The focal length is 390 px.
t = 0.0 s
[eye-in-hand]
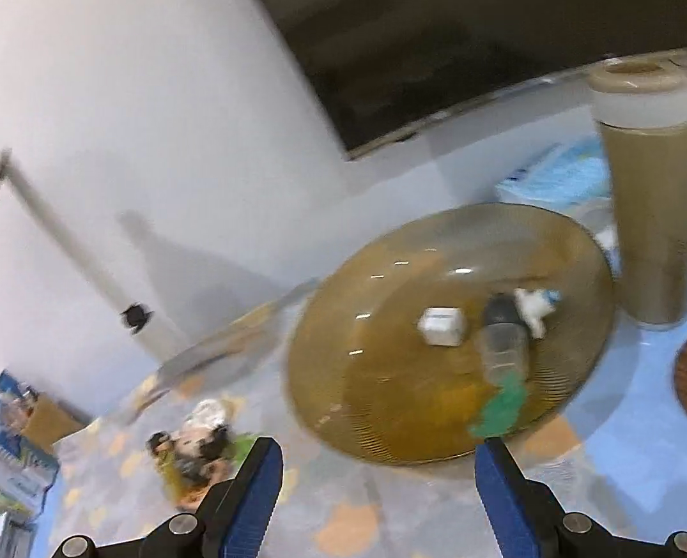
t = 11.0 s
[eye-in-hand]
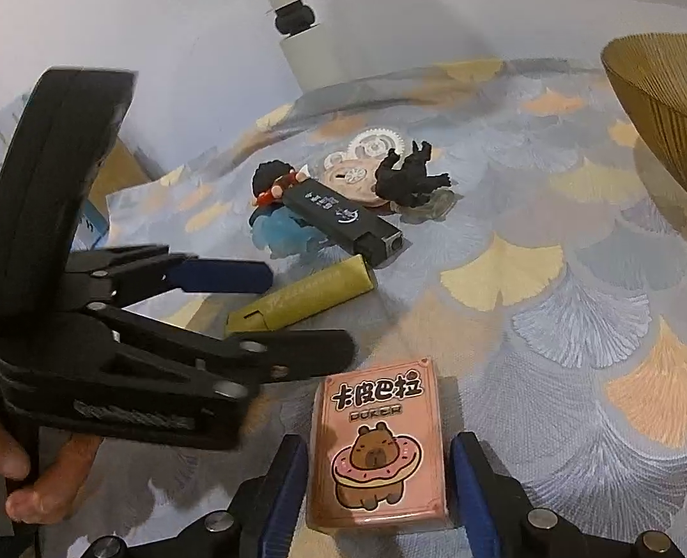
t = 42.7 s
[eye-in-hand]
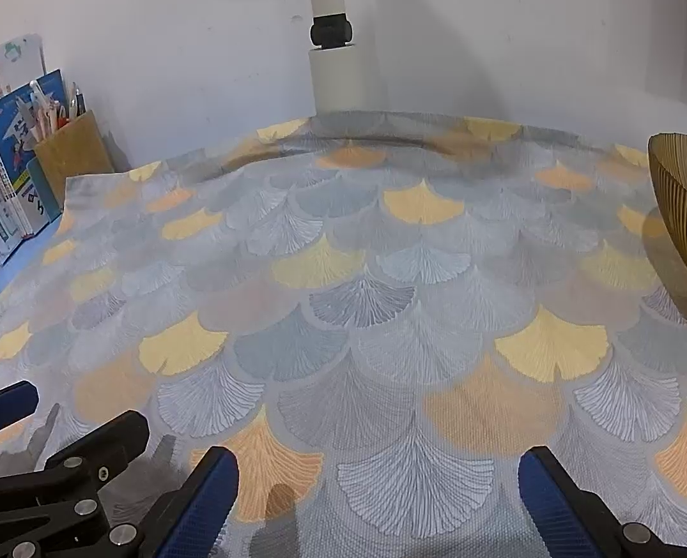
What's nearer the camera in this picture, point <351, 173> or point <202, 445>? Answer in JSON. {"answer": "point <202, 445>"}
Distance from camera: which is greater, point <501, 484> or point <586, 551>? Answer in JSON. {"answer": "point <501, 484>"}
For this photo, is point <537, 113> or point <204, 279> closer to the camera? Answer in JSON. {"answer": "point <204, 279>"}
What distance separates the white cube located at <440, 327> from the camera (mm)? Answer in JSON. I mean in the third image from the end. {"answer_mm": 338}
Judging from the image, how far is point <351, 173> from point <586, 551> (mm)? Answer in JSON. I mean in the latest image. {"answer_mm": 285}
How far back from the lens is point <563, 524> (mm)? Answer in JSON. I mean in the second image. {"answer_mm": 61}
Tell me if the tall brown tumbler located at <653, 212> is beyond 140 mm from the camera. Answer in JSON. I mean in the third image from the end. {"answer": true}
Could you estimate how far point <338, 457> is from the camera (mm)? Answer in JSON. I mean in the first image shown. {"answer_mm": 309}
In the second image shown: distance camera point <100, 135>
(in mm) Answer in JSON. {"answer_mm": 85}
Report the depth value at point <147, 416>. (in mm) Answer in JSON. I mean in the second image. {"answer_mm": 97}
